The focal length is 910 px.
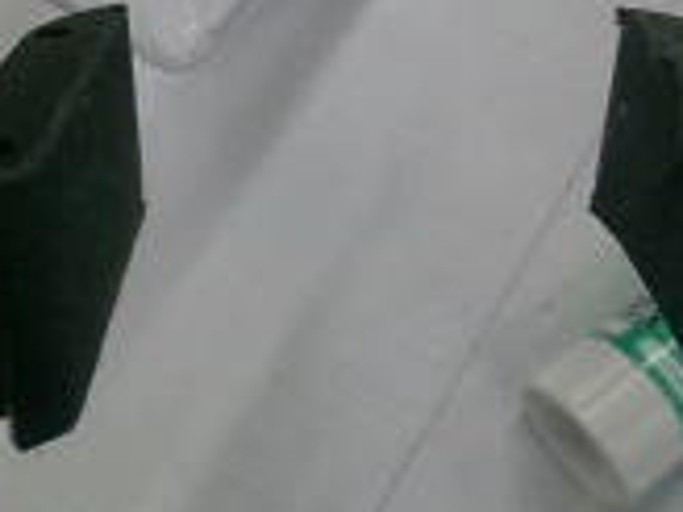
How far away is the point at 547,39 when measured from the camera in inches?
7.91

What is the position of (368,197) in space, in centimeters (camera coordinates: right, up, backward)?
(0.5, 1.2, -18.8)

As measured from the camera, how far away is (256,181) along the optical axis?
18.8 cm

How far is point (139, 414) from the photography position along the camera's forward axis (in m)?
0.17

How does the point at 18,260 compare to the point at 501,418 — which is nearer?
the point at 18,260

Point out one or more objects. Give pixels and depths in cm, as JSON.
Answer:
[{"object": "glue stick", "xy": [647, 385], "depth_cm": 15.2}]

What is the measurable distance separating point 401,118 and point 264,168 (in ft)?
0.10

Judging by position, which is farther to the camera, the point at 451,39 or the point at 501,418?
the point at 451,39

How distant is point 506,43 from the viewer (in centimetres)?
20.0

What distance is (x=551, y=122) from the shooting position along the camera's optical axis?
0.19 m

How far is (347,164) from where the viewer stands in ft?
0.62

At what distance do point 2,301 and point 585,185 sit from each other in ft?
0.45

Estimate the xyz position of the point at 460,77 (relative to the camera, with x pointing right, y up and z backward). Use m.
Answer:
(0.026, 0.040, -0.198)

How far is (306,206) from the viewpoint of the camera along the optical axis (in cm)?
18.7

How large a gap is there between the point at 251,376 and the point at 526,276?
2.27 inches

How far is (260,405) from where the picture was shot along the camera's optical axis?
17.3 centimetres

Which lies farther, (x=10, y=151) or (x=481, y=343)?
(x=481, y=343)
